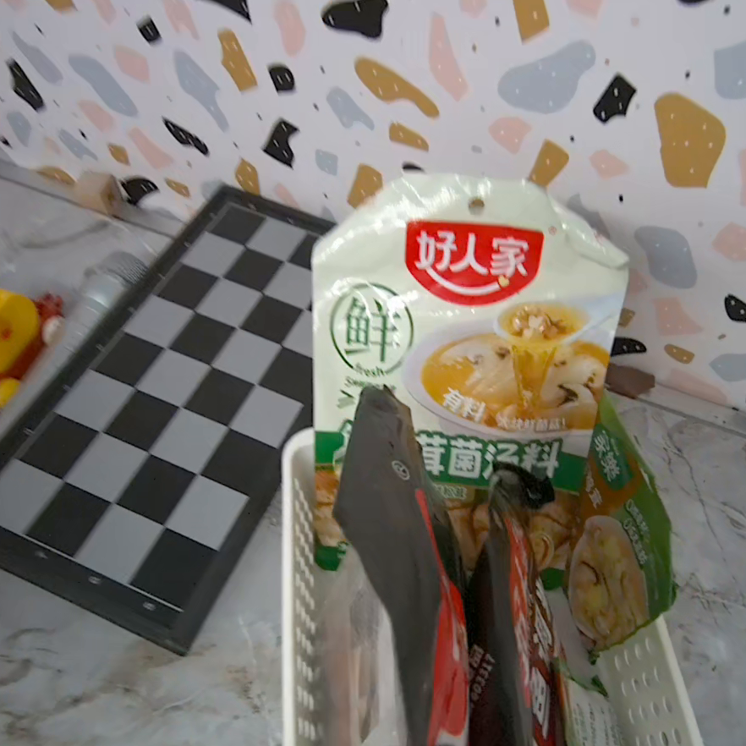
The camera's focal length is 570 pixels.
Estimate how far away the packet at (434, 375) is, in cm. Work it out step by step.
Actual size ≈ 17.4 cm
Endpoints: (314, 365), (602, 389)
Size in the image = √((602 - 314)² + (389 - 365)²) = 289 px
Depth = focal length × actual size / size in the image = 570 × 17.4 / 289 = 34.3 cm
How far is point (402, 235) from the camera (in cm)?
31.0
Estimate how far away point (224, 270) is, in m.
0.49
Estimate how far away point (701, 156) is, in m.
0.37
